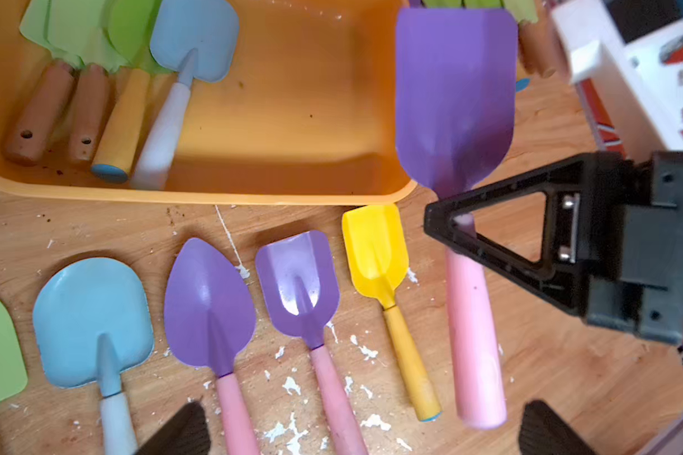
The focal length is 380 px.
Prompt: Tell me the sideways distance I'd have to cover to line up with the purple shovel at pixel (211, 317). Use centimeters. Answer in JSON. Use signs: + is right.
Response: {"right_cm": -13.0}

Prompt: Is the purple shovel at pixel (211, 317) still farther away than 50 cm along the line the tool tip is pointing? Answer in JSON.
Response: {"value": false}

